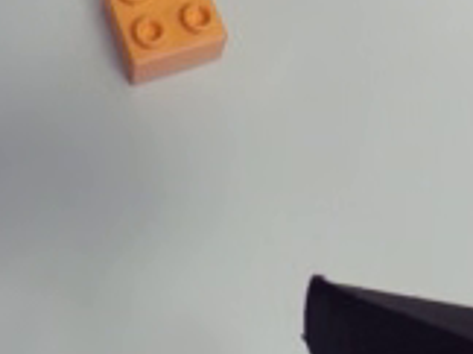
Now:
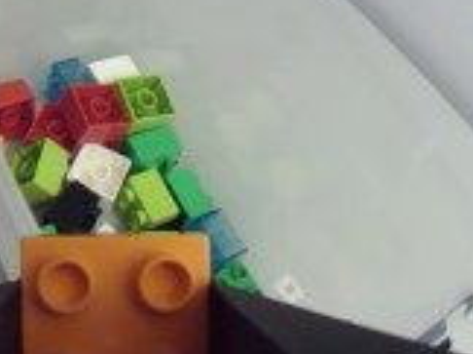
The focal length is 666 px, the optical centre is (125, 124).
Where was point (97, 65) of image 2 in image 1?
out of view
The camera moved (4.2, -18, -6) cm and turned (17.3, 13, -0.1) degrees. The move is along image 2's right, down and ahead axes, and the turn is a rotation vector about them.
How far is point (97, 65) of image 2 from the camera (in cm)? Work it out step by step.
In image 1: out of view, so can't triangulate
Estimated depth ≈ 43.7 cm
